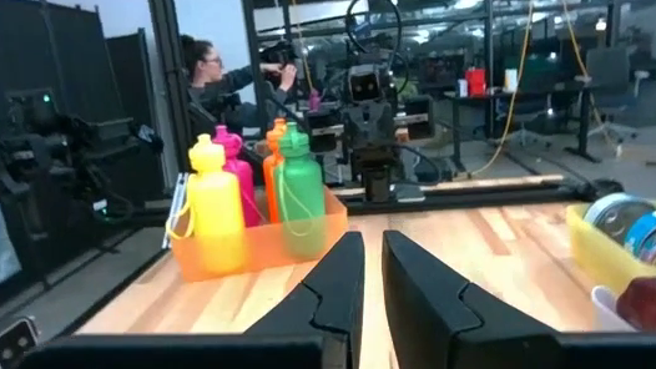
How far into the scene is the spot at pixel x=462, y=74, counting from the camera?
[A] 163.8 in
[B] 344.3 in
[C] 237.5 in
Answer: [A]
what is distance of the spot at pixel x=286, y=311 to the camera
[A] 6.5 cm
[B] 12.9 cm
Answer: [A]
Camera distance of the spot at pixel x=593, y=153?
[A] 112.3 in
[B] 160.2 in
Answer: [B]
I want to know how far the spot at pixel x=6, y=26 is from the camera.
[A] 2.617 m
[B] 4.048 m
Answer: [A]
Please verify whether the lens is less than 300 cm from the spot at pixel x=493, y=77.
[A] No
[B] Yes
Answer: [A]
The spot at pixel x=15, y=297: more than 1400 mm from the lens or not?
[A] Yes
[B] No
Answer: [A]
